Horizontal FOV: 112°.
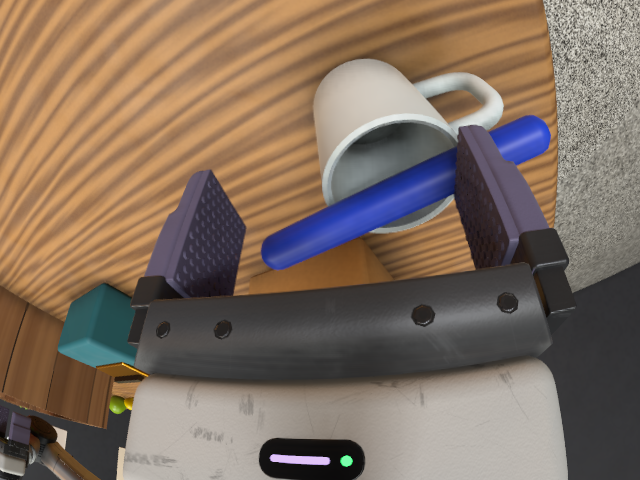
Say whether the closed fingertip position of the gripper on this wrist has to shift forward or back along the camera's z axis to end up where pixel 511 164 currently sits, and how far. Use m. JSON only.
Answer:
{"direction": "back", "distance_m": 0.041}

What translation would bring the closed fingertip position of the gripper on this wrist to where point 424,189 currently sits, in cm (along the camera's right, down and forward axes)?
(3.6, 0.3, 0.0)

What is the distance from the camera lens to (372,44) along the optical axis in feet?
0.56

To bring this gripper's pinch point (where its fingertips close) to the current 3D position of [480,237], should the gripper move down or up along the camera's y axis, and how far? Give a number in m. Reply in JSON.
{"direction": "down", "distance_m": 0.023}

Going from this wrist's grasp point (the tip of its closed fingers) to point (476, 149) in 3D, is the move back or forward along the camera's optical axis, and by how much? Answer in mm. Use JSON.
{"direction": "back", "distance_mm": 34}

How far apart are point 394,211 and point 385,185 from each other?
0.038ft

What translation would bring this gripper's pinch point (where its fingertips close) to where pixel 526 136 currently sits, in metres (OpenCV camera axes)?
(0.078, -0.019, -0.016)

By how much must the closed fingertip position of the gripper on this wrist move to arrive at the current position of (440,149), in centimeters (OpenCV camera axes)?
(5.7, -2.5, 3.3)

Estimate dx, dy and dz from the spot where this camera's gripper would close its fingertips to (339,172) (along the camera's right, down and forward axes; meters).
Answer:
(0.004, -0.015, 0.056)

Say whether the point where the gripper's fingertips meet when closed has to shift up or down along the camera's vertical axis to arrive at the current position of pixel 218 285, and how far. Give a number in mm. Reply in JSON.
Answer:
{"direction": "down", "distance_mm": 41}

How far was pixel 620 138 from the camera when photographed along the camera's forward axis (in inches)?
43.92

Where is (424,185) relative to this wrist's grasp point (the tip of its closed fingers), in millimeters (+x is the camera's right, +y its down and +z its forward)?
(36, 1, 0)

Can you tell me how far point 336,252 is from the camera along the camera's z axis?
1.037ft

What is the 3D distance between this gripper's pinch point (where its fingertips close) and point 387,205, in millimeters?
24

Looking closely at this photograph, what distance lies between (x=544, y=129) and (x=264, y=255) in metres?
0.14

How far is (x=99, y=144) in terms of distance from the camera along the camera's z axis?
21.2 cm

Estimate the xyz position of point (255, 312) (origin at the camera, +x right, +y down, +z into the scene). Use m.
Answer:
(-0.014, 0.016, 0.071)

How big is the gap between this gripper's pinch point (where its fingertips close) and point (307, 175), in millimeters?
129

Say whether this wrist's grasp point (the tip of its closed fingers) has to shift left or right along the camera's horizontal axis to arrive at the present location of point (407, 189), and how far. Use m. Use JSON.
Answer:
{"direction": "right", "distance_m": 0.029}
